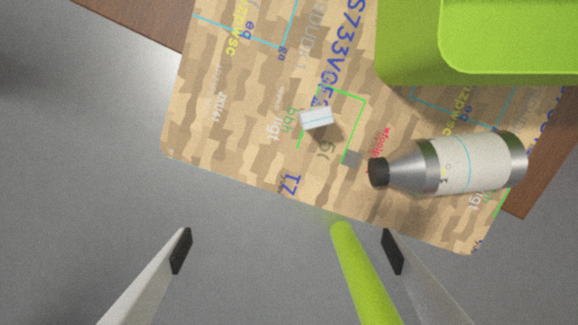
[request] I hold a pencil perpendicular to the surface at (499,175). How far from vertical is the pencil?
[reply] 15°.
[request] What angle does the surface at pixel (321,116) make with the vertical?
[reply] 90°.
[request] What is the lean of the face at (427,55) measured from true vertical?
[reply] 0°.
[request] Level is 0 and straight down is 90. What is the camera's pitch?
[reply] 78°.
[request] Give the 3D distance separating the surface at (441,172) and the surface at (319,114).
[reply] 126 mm.
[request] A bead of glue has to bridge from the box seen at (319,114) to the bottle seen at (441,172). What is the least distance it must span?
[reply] 59 mm.
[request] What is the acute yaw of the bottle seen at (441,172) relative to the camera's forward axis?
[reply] 88°.
